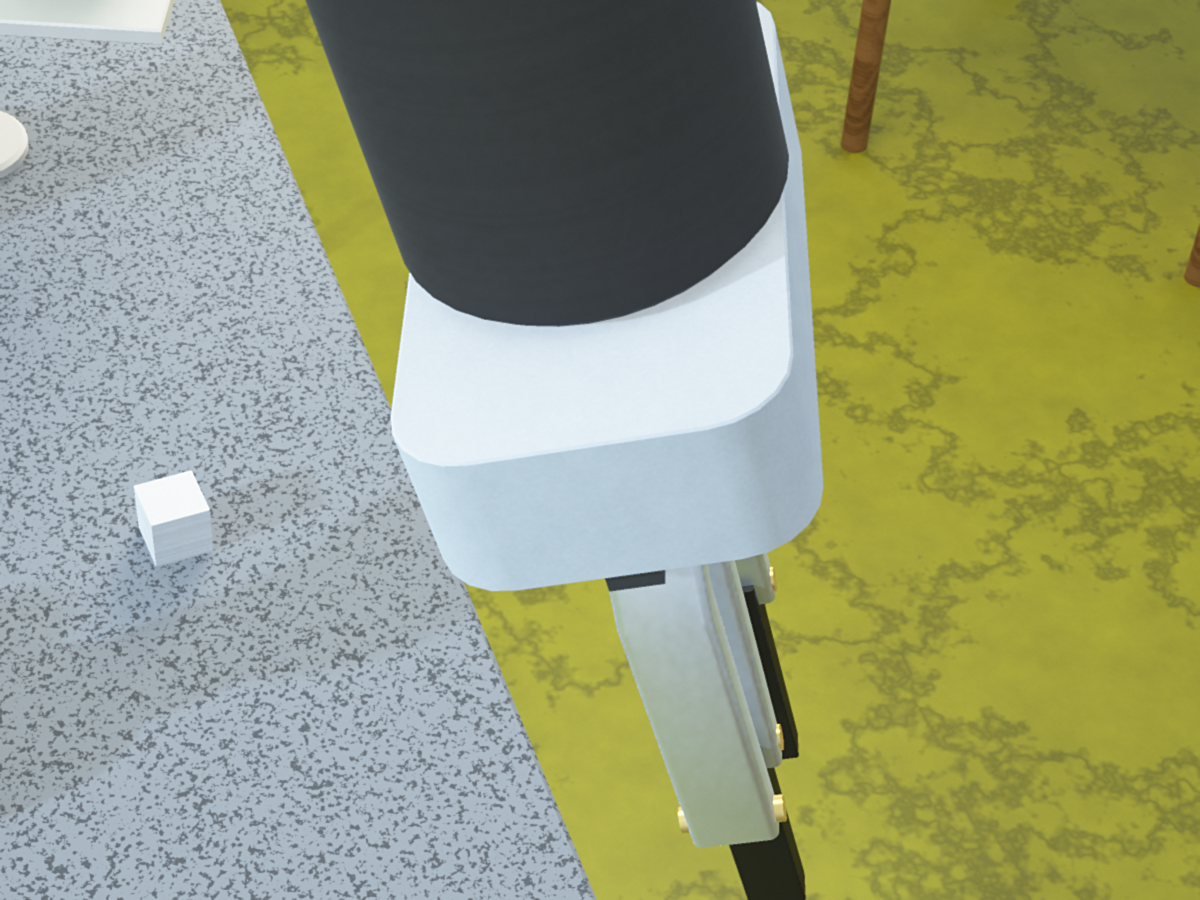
Q: How distant is the cube @ column 173, row 518 from the spot at pixel column 912, row 218? In inches, please.
A: 59.5 inches
Q: Is it the case that the spot at pixel column 1176, row 637 lies farther from the camera than the cube @ column 173, row 518? Answer yes or no.
A: yes
Q: Looking at this photo, what's the depth of the spot at pixel column 107, row 7? In inches, please.
A: 38.1 inches
Q: Please compare the spot at pixel column 585, row 222 and the spot at pixel column 912, row 218 and say which is nearer to the camera.
A: the spot at pixel column 585, row 222
Q: Depth to the spot at pixel column 885, row 60, please. In inches, please.
A: 97.4 inches
Q: Along the viewing direction, how far away is the spot at pixel column 23, row 158? In inches, please.
A: 41.4 inches
Q: what is distance of the spot at pixel column 485, row 526 to the camera
In inches, please.
A: 12.1 inches
